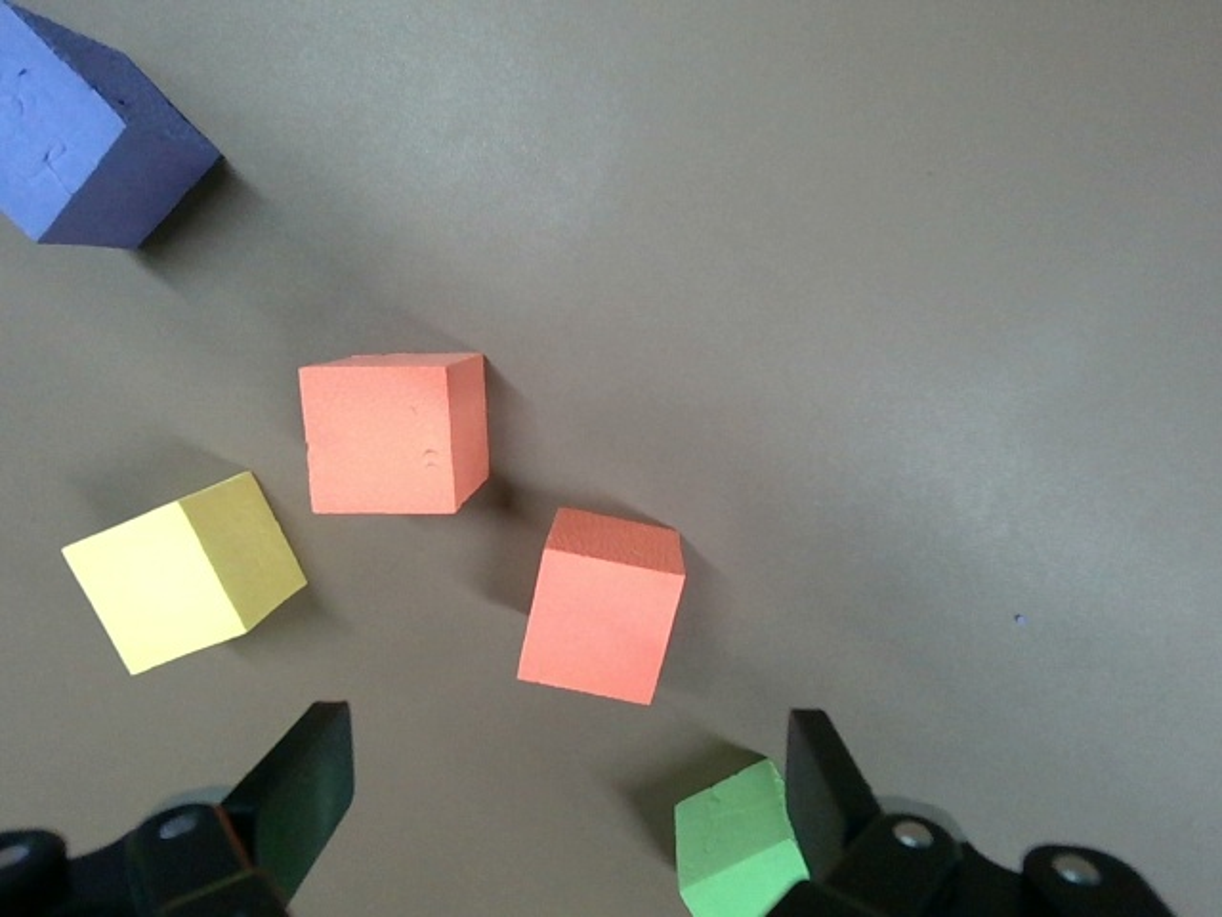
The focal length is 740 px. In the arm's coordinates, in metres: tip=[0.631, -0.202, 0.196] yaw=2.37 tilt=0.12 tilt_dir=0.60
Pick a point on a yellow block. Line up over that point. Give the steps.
Yellow block: at (184, 570)
Where the gripper would land: (603, 526)
Error right in the image ≈ -0.178 m
Error up in the image ≈ -0.010 m
Image right, in the arm's axes = (cos(yaw), sin(yaw)) = (cos(2.37), sin(2.37)) = (-0.717, 0.697)
Image up, in the arm's axes = (-sin(yaw), cos(yaw)) = (-0.697, -0.717)
Move = error right * image right + error up * image up = -0.178 * (-0.717, 0.697) + (-0.010) * (-0.697, -0.717) = (0.135, -0.117) m
Target = tip + move = (0.631, -0.202) + (0.135, -0.117) = (0.766, -0.319) m
Distance to move = sqrt(0.135^2 + (-0.117)^2) = 0.179 m
Already lined up (within 0.02 m)? 0.179 >= 0.02, so no
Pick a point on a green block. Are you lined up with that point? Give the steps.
Green block: at (734, 858)
Where the gripper would land: (603, 526)
Error right in the image ≈ 0.058 m
Error up in the image ≈ -0.153 m
Image right, in the arm's axes = (cos(yaw), sin(yaw)) = (cos(2.37), sin(2.37)) = (-0.717, 0.697)
Image up, in the arm's axes = (-sin(yaw), cos(yaw)) = (-0.697, -0.717)
Move = error right * image right + error up * image up = 0.058 * (-0.717, 0.697) + (-0.153) * (-0.697, -0.717) = (0.065, 0.150) m
Target = tip + move = (0.631, -0.202) + (0.065, 0.150) = (0.696, -0.052) m
Distance to move = sqrt(0.065^2 + 0.150^2) = 0.163 m
Lined up (within 0.02 m)? 0.163 >= 0.02, so no
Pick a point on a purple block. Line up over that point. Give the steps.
Purple block: at (75, 127)
Where the gripper would land: (603, 526)
Error right in the image ≈ -0.191 m
Error up in the image ≈ 0.165 m
Image right, in the arm's axes = (cos(yaw), sin(yaw)) = (cos(2.37), sin(2.37)) = (-0.717, 0.697)
Image up, in the arm's axes = (-sin(yaw), cos(yaw)) = (-0.697, -0.717)
Move = error right * image right + error up * image up = -0.191 * (-0.717, 0.697) + 0.165 * (-0.697, -0.717) = (0.022, -0.251) m
Target = tip + move = (0.631, -0.202) + (0.022, -0.251) = (0.653, -0.453) m
Distance to move = sqrt(0.022^2 + (-0.251)^2) = 0.252 m
Already lined up (within 0.02 m)? 0.252 >= 0.02, so no
